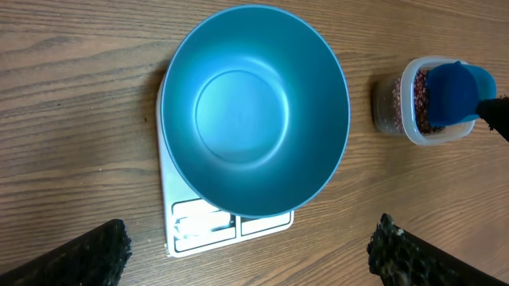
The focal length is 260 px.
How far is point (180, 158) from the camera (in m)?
0.196
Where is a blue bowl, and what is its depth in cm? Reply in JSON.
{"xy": [255, 103], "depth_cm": 27.1}
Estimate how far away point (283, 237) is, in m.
0.338
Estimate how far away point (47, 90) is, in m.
0.224
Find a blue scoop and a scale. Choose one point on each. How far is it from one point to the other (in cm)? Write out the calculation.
Blue scoop: pixel (460, 83), depth ≈ 33.8 cm
Scale: pixel (203, 229), depth ≈ 27.3 cm
Difference in the image plane ≈ 36.8 cm
Depth difference = 33.8 − 27.3 = 6.5 cm
Total distance = √(difference in the image plane² + depth difference²) = √(36.8² + 6.5²) = 37.4 cm
